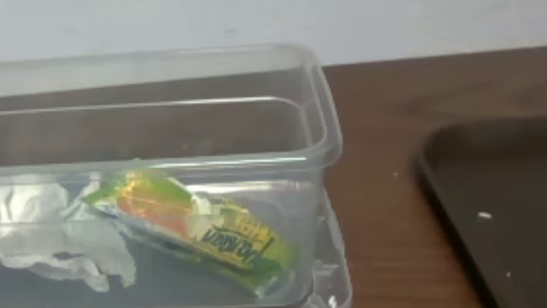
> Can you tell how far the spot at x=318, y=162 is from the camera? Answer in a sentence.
That's 279 mm.
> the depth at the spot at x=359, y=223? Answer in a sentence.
Its depth is about 406 mm.
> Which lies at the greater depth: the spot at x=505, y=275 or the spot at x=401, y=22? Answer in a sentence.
The spot at x=401, y=22 is the more distant one.
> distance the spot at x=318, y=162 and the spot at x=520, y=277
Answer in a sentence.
I get 148 mm.
